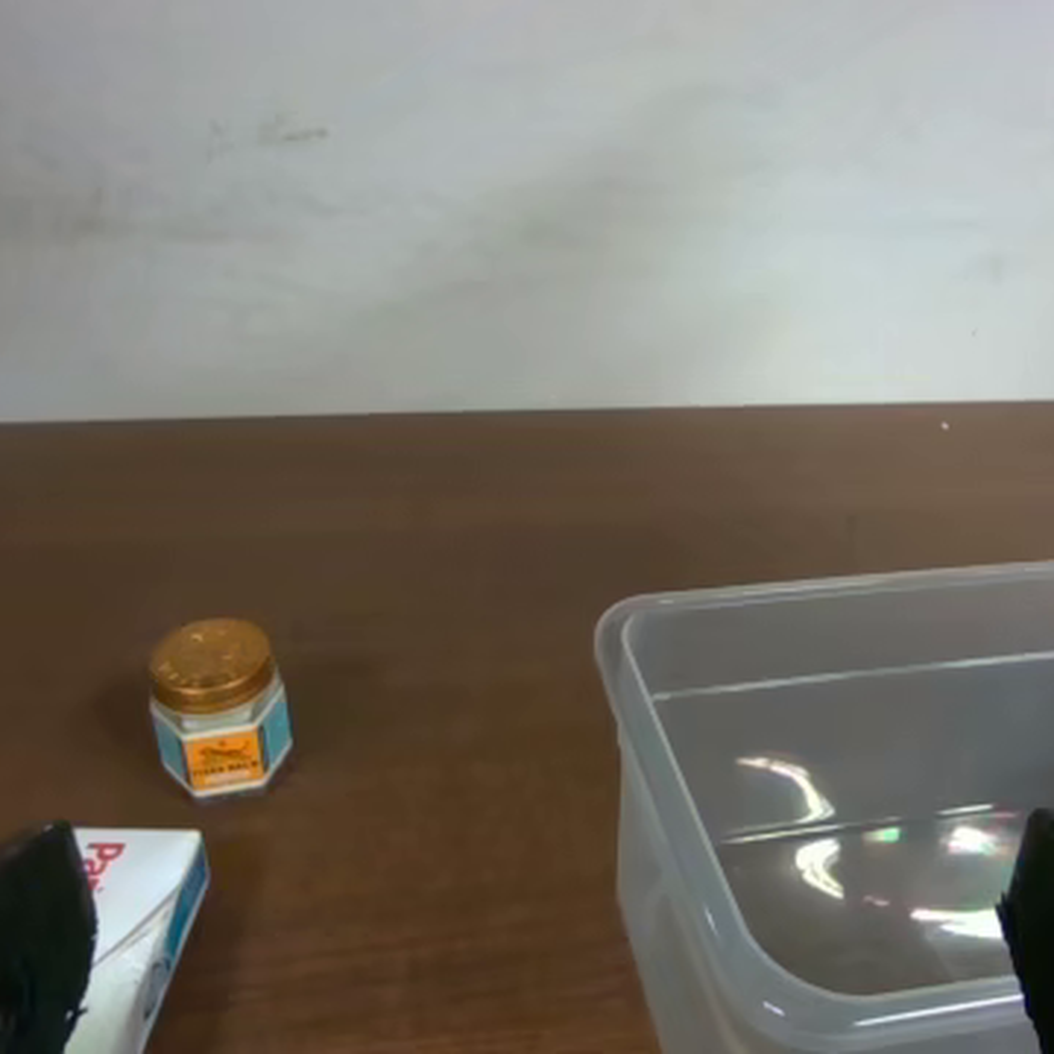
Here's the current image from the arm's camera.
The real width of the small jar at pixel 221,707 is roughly 4.2 cm.
